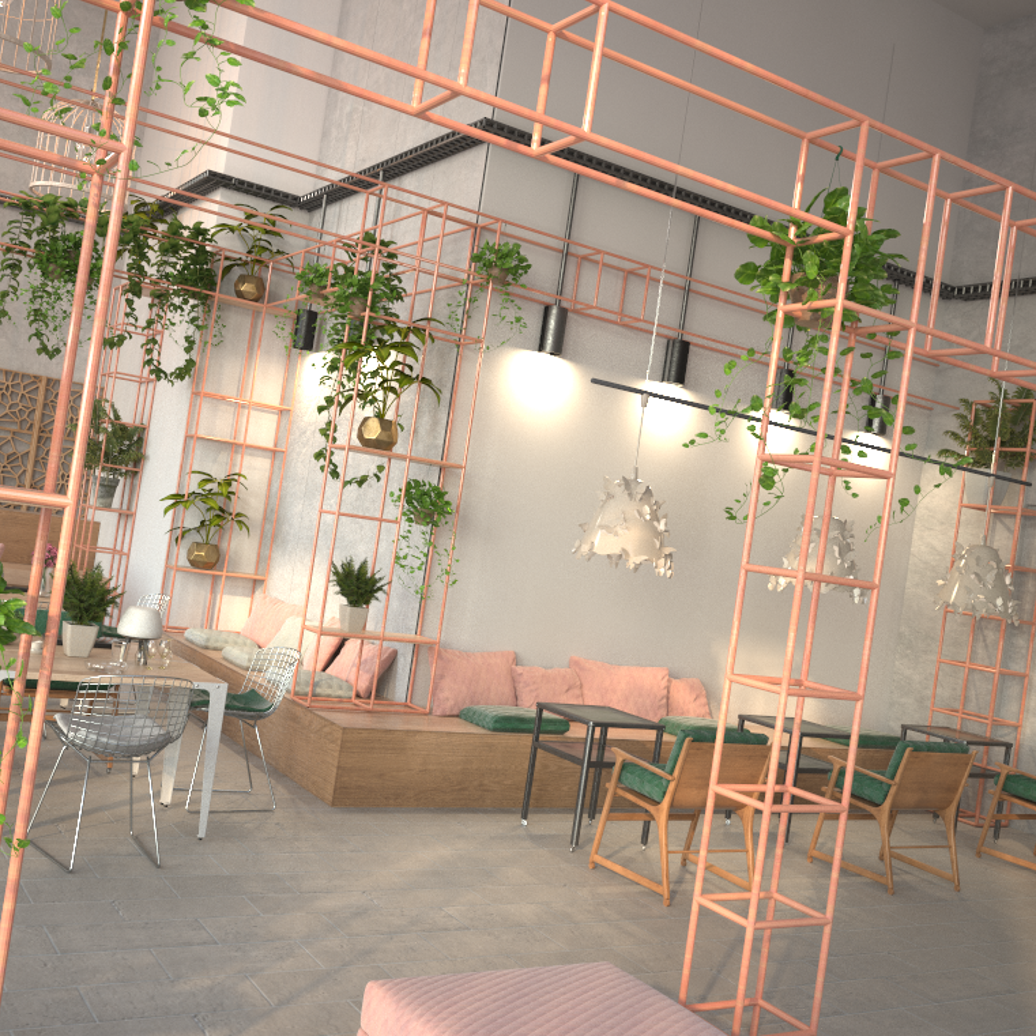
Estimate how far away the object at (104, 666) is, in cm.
617.3
